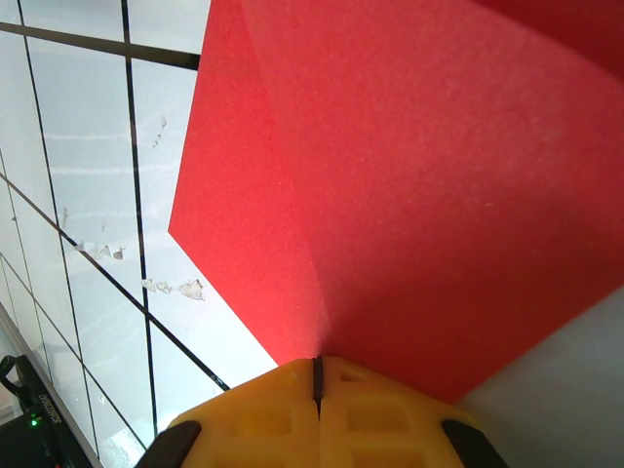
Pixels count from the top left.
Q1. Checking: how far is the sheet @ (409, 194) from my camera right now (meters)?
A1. 0.067 m.

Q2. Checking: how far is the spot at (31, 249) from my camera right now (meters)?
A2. 0.277 m.

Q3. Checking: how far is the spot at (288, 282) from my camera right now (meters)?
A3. 0.095 m.

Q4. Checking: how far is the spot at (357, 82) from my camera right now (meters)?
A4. 0.068 m.

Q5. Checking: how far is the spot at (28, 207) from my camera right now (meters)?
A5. 0.251 m.

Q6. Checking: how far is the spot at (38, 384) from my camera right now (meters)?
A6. 0.394 m.

